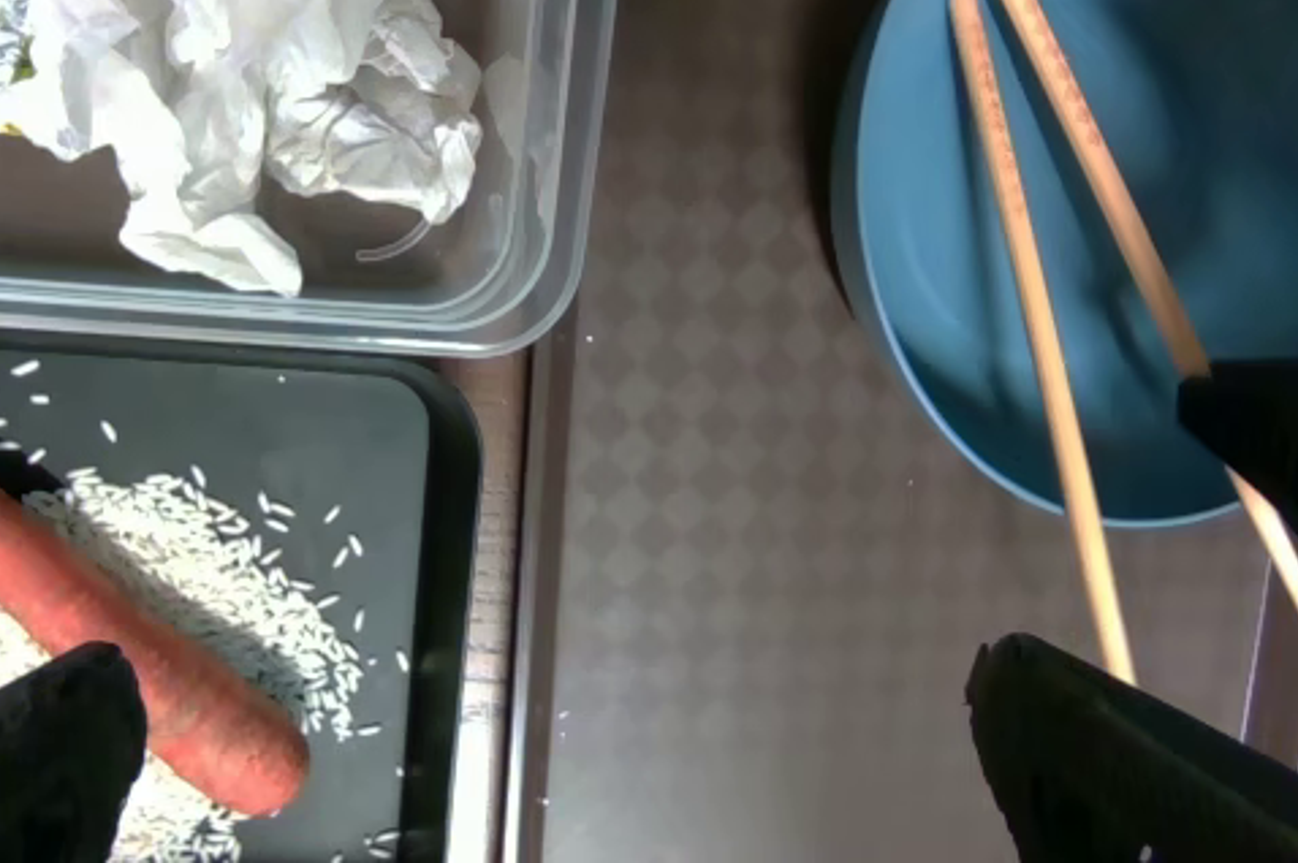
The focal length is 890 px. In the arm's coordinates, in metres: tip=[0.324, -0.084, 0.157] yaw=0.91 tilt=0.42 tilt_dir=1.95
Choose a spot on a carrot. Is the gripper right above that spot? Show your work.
Carrot: pixel (226, 739)
Where the gripper would land: (417, 438)
Gap right in the image ~ -0.051 m
Gap up in the image ~ -0.073 m
Image right, in the arm's axes = (cos(yaw), sin(yaw)) = (cos(0.91), sin(0.91)) = (0.614, 0.790)
Image up, in the arm's axes = (-sin(yaw), cos(yaw)) = (-0.790, 0.614)
Move = gap right * image right + gap up * image up = -0.051 * (0.614, 0.790) + (-0.073) * (-0.790, 0.614) = (0.026, -0.085) m
Target = tip + move = (0.324, -0.084) + (0.026, -0.085) = (0.350, -0.169) m
Distance to move = sqrt(0.026**2 + (-0.085)**2) = 0.089 m
Lined up (within 0.02 m)? 0.089 >= 0.02, so no
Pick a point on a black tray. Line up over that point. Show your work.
Black tray: pixel (321, 427)
Where the gripper would land: (417, 438)
Gap right in the image ~ -0.026 m
Gap up in the image ~ 0.005 m
Image right, in the arm's axes = (cos(yaw), sin(yaw)) = (cos(0.91), sin(0.91)) = (0.614, 0.790)
Image up, in the arm's axes = (-sin(yaw), cos(yaw)) = (-0.790, 0.614)
Move = gap right * image right + gap up * image up = -0.026 * (0.614, 0.790) + 0.005 * (-0.790, 0.614) = (-0.020, -0.017) m
Target = tip + move = (0.324, -0.084) + (-0.020, -0.017) = (0.304, -0.101) m
Distance to move = sqrt((-0.020)**2 + (-0.017)**2) = 0.026 m
Already lined up (within 0.02 m)? 0.026 >= 0.02, so no
